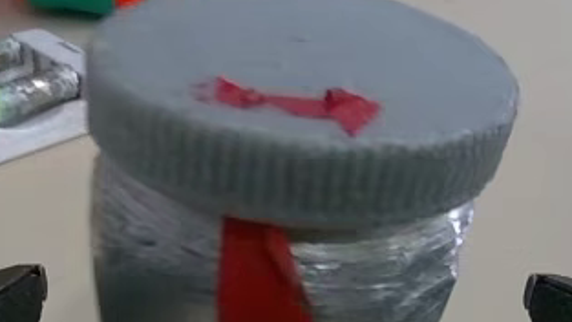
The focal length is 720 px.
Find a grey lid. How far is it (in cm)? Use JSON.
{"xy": [258, 163], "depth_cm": 6.2}
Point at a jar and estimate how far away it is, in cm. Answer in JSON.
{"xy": [302, 138], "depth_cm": 6.1}
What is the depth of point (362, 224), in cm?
6.6
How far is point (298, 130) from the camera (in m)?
0.06
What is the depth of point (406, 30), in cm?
8.6
